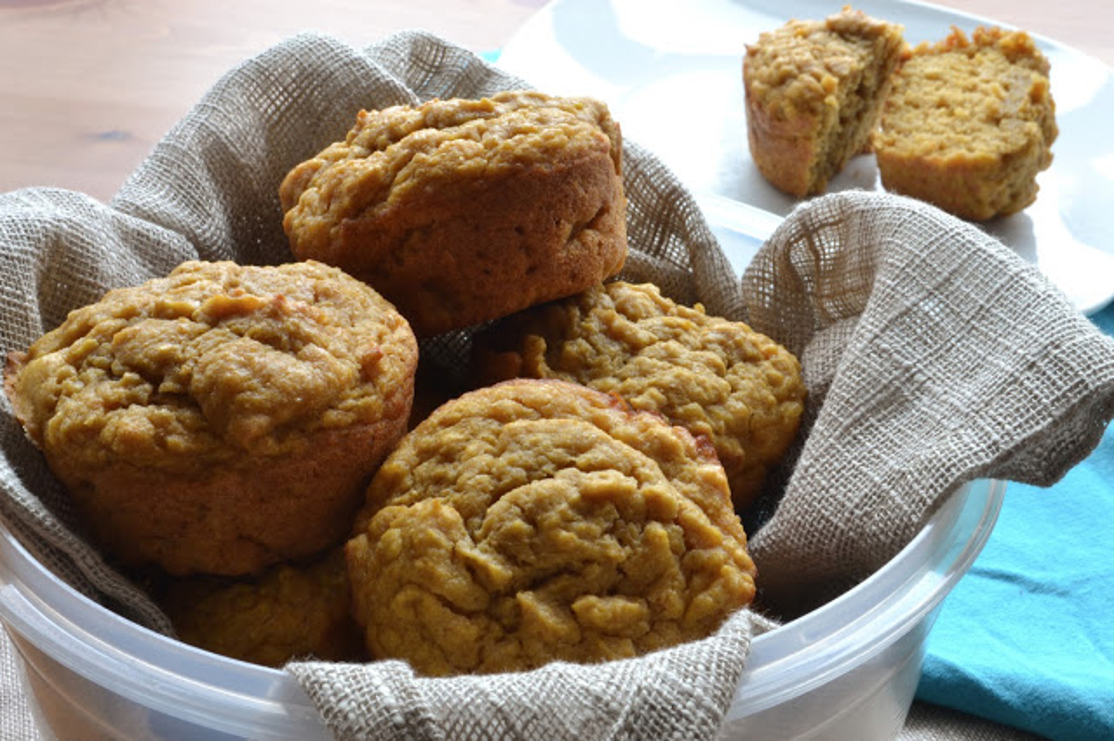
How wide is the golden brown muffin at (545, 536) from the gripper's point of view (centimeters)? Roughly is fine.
7cm
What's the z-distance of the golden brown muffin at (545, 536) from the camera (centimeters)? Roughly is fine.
33cm
